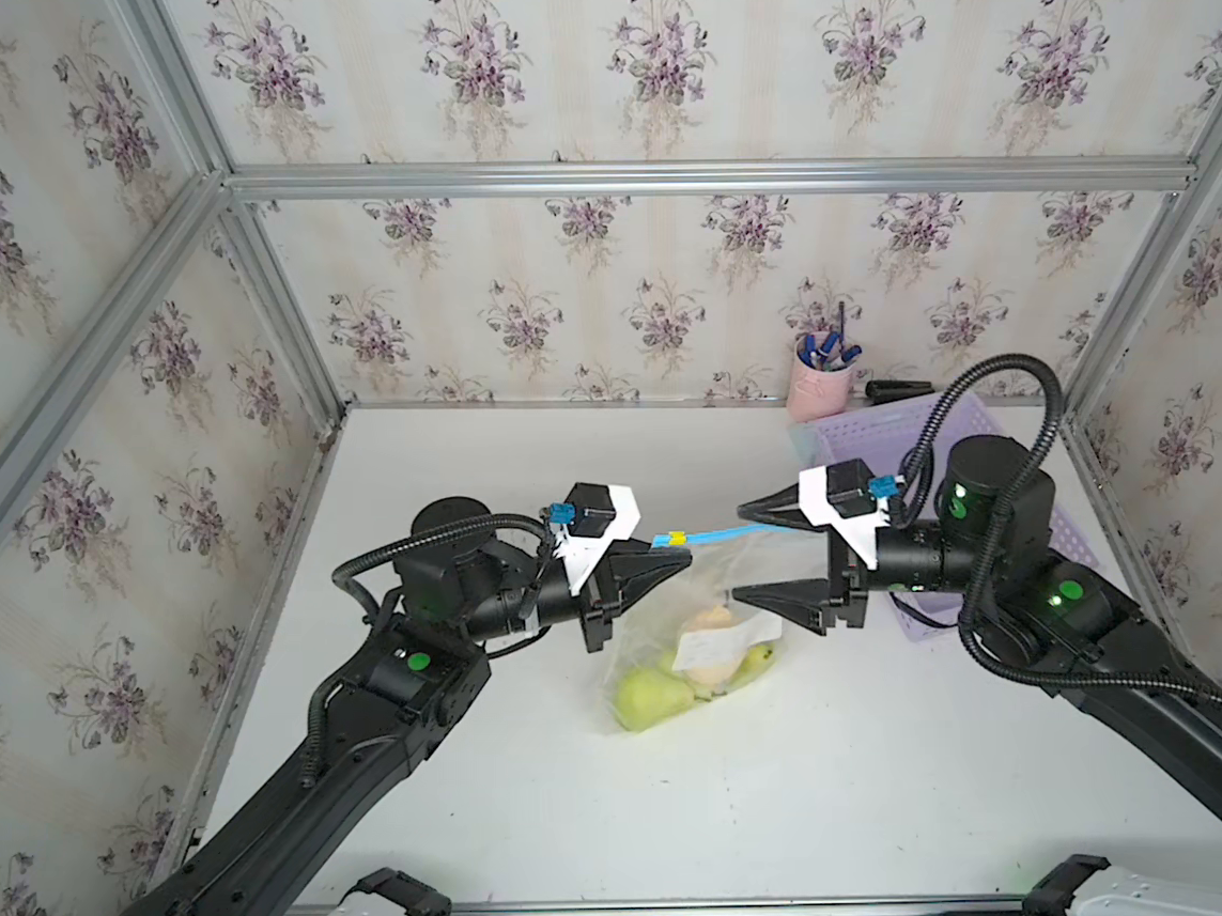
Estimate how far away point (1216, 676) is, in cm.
97.6
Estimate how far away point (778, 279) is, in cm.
112.0
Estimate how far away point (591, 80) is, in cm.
90.8
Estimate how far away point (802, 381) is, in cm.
114.4
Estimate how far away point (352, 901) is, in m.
0.625
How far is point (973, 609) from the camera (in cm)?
53.8
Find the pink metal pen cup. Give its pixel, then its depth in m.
(811, 392), 1.150 m
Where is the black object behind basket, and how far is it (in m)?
(879, 391), 1.244 m
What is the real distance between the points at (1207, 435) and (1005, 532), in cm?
66.9
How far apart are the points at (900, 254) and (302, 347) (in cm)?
86.9
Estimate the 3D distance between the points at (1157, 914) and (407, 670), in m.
0.569
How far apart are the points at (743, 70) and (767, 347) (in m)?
0.399
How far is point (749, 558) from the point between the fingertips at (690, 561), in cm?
6.6
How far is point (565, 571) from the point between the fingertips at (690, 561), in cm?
10.9
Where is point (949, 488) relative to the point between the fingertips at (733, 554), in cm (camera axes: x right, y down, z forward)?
14.4, -5.3, -8.2
